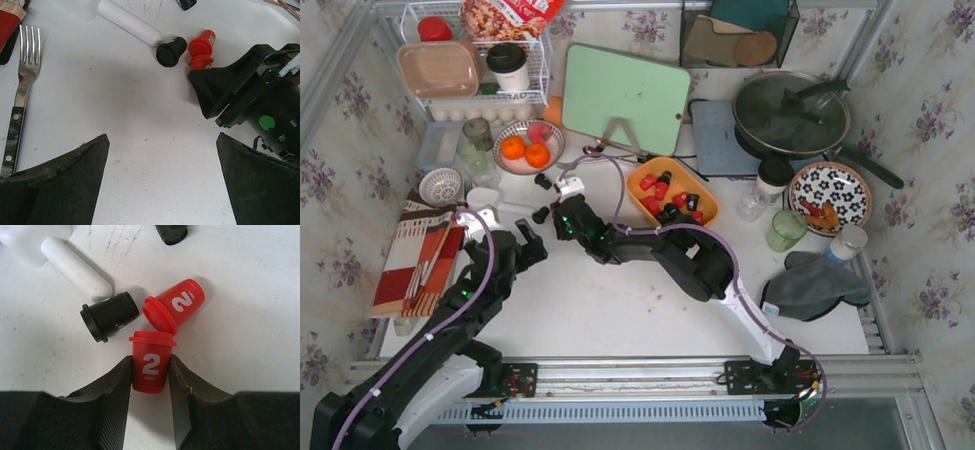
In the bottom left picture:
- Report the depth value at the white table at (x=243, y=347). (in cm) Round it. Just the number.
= 14
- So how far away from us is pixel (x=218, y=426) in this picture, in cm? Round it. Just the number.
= 5
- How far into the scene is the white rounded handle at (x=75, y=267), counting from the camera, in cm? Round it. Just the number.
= 18
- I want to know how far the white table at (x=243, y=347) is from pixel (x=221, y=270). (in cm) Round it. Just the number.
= 7
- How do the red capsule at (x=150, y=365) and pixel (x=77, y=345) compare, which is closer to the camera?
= red capsule at (x=150, y=365)
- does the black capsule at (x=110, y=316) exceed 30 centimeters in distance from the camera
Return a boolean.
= false
